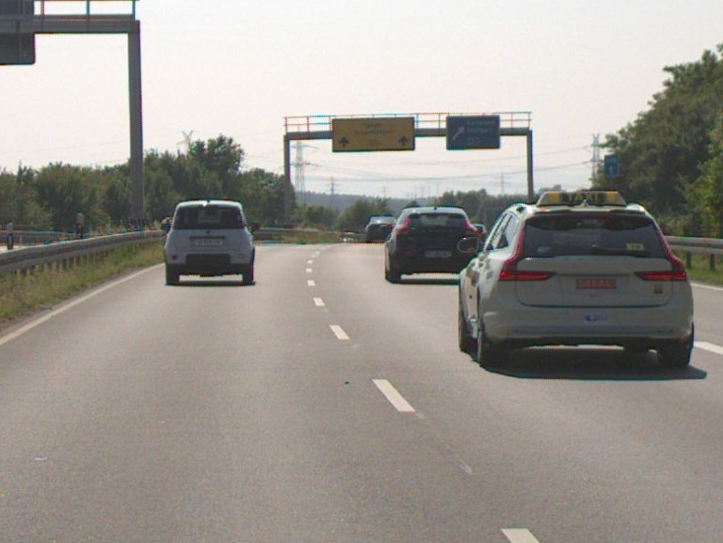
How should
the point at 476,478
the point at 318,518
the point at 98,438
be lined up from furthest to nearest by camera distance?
the point at 98,438, the point at 476,478, the point at 318,518

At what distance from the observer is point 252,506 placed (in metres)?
15.4

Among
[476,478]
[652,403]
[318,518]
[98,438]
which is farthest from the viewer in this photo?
[652,403]

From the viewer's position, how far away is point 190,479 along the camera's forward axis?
16965 mm

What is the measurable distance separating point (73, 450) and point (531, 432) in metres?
3.10

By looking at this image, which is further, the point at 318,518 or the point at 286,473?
the point at 286,473

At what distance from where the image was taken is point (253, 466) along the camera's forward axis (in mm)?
17752

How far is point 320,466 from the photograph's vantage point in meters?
17.7

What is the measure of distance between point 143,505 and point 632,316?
11.5m

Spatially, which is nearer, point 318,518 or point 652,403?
point 318,518

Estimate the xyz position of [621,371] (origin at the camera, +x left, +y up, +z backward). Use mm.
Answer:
(-2212, -841, -27257)

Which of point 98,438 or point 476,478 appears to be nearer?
point 476,478

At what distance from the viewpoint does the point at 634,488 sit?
16532 mm

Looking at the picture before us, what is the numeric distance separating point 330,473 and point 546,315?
31.1 ft

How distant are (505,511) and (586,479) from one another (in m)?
1.79

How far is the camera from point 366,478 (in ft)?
56.2

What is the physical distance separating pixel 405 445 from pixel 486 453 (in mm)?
679

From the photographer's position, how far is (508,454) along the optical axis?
734 inches

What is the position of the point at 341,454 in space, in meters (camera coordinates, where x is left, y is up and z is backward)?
(0.12, -1.05, -18.45)

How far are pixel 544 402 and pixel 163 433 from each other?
4138 millimetres

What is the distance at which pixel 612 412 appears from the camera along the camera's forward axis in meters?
22.2

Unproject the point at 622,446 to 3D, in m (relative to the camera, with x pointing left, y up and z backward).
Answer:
(-1.58, -1.05, -19.39)

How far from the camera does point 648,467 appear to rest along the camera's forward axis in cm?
1785
